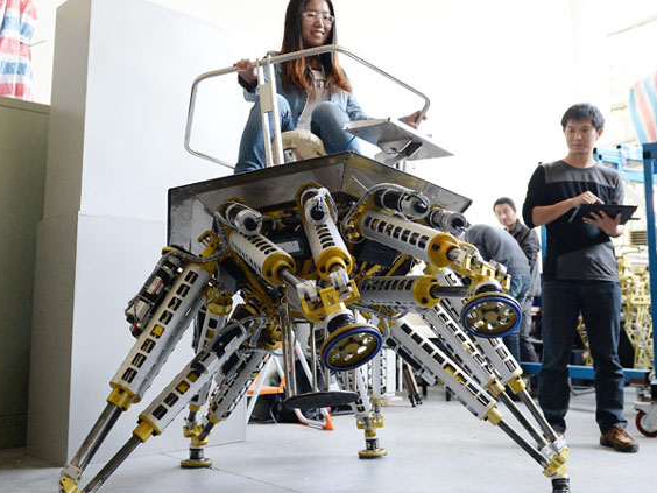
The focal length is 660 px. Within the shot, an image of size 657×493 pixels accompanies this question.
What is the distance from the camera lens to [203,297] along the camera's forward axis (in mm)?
1743

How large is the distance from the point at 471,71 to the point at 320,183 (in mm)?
7360

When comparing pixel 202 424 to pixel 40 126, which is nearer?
pixel 202 424

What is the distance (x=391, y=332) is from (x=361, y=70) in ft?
18.0

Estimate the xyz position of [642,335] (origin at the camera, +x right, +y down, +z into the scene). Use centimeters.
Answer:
(217, 61, 445)

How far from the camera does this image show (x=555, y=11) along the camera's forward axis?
949cm

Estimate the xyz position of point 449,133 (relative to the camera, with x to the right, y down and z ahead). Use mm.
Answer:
(1453, -1360, 7883)

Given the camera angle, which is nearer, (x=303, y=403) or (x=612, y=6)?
(x=303, y=403)

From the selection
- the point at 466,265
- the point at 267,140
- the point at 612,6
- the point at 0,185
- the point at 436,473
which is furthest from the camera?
the point at 612,6

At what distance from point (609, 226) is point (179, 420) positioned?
2.07 m

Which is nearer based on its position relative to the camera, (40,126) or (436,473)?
(436,473)

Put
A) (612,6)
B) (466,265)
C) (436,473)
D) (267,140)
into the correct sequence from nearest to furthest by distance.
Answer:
(466,265) < (267,140) < (436,473) < (612,6)

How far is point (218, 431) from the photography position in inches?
117

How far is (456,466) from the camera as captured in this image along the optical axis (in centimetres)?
242

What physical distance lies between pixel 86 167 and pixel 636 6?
29.9 feet

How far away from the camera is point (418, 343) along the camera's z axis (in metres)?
1.76

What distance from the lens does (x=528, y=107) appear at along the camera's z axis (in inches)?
346

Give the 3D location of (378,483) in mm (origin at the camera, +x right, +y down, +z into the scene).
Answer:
(165, 784, 2173)

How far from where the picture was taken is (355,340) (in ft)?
3.88

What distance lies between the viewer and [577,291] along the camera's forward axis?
9.73ft

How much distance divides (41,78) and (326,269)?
167 inches

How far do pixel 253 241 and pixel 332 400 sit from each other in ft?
1.26

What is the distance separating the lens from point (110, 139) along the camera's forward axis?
2814mm
